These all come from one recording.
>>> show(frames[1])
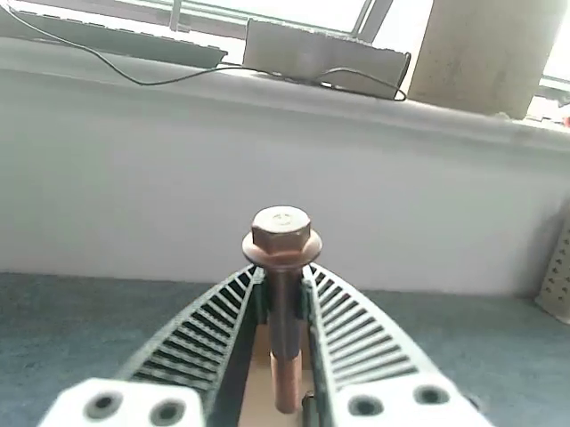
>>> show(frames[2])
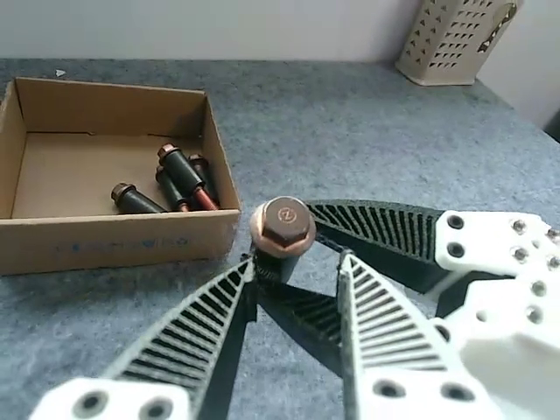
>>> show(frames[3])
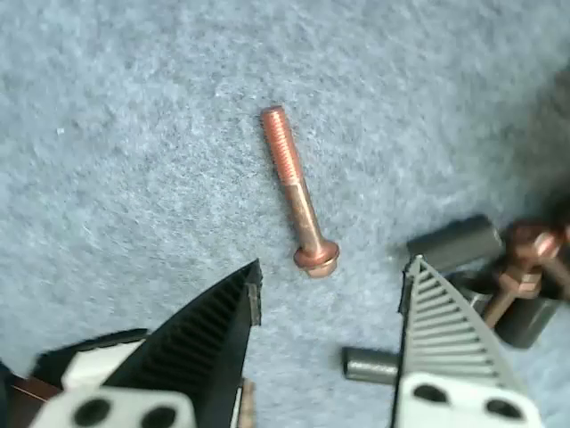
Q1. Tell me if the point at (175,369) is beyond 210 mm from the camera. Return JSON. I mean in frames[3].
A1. {"estimate": false}

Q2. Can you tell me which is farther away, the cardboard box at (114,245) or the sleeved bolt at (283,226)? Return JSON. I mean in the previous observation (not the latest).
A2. {"estimate": "cardboard box"}

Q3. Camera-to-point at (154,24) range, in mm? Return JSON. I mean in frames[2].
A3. {"estimate_mm": 452}

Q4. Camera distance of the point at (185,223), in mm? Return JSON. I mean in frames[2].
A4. {"estimate_mm": 255}

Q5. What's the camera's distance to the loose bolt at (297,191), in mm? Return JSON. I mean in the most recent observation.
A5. {"estimate_mm": 162}

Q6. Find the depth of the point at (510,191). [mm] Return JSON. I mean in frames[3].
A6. {"estimate_mm": 160}

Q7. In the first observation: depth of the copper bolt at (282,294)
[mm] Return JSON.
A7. {"estimate_mm": 125}

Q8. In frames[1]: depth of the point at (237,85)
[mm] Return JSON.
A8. {"estimate_mm": 446}

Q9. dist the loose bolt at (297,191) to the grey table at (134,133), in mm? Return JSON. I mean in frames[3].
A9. {"estimate_mm": 70}

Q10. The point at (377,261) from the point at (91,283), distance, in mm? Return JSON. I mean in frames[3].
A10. {"estimate_mm": 146}

